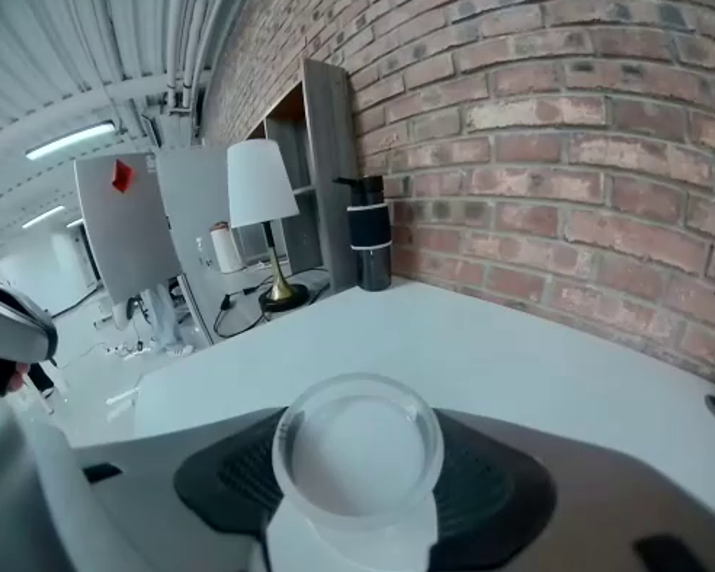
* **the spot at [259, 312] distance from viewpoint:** 50 centimeters.
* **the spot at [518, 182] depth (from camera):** 30 centimeters.
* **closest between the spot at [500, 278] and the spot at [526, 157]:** The spot at [526, 157].
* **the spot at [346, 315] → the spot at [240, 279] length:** 58 centimeters.
